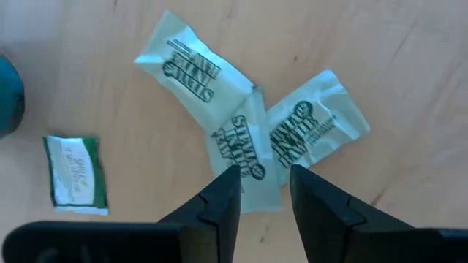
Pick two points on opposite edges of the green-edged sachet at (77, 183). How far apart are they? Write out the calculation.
True size: about 5.2 cm
Edges: (71, 137), (81, 213)
Size in the image = sqrt((81 - 71)^2 + (213 - 137)^2) = 77 px
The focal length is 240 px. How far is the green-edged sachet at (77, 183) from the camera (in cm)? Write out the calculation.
Depth = focal length * true size / size in the image = 240 * 5.2 / 77 = 16.2 cm
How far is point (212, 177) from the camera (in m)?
0.13
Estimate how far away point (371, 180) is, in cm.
11.1
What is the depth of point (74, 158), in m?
0.15
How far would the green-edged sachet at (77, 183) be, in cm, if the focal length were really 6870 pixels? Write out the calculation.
Depth = focal length * true size / size in the image = 6870 * 5.2 / 77 = 463.9 cm
